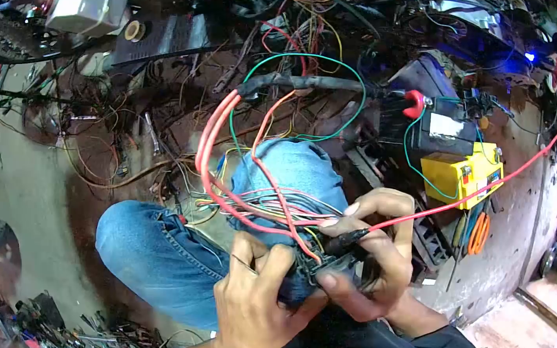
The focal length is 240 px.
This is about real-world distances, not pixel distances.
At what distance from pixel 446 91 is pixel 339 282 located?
0.388m

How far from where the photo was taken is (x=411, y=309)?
0.810 feet

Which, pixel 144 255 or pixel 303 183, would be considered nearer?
pixel 303 183

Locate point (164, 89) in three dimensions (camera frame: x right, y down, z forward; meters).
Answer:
(-0.303, -0.225, 0.563)

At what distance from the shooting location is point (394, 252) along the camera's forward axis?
16.6cm

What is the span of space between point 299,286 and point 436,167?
0.898ft

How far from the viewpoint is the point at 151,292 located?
26.3cm

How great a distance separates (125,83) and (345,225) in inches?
26.65

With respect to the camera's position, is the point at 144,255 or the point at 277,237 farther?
the point at 144,255

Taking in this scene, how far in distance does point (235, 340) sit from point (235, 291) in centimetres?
5.9

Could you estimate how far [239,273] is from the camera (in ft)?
0.648

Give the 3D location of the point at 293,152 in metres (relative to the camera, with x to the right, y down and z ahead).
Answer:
(0.014, -0.020, 0.226)

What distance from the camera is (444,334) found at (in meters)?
0.252

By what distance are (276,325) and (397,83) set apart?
37.1cm

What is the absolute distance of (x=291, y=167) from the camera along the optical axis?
0.711 ft

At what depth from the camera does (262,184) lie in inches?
8.27

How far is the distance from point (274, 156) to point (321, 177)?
0.159 feet

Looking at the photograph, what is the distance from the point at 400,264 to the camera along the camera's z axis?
0.169 meters

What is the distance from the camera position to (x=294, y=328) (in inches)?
7.70

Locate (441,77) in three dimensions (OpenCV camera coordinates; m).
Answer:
(0.302, -0.181, 0.347)
